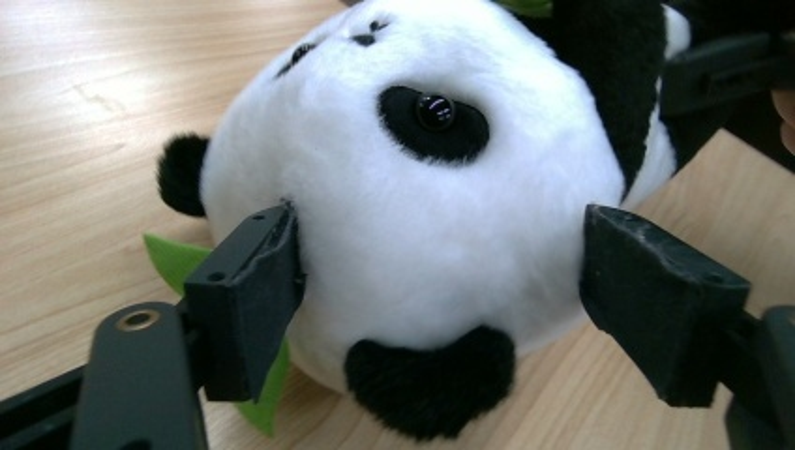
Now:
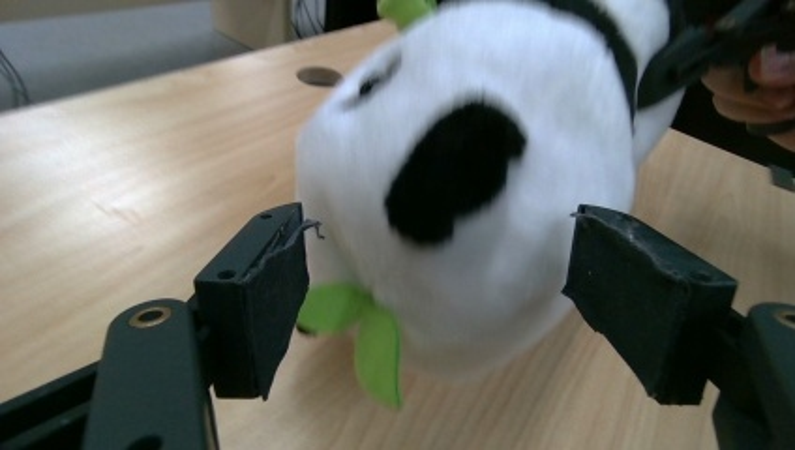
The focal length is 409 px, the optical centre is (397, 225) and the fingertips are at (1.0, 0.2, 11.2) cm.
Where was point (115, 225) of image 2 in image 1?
[93, 114]
